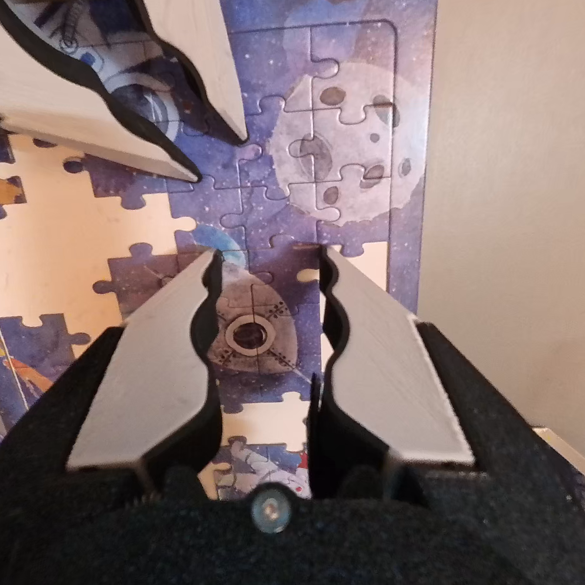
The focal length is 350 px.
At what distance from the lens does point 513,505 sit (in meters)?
0.058

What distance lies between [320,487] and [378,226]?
14.6 cm

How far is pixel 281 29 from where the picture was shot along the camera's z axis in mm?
127

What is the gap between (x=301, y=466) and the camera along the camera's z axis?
197 mm

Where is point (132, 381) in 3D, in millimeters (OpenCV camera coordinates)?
(-35, 19, 76)

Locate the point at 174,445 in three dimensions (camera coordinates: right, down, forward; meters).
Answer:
(-0.022, 0.028, 0.065)

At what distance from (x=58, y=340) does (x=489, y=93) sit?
217mm

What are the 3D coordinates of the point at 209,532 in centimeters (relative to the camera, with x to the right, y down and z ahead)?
(-1.2, 3.3, 4.9)

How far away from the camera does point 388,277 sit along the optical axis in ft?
0.533

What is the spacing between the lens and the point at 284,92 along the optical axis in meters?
0.135

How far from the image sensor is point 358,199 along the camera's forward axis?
0.150 metres

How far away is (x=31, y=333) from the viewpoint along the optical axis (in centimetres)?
16.5

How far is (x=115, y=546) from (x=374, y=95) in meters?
0.153

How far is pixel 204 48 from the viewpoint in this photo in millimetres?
97

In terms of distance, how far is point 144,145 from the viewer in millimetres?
108

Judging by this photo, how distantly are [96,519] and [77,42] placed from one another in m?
0.156

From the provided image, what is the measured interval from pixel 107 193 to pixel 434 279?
0.149 m
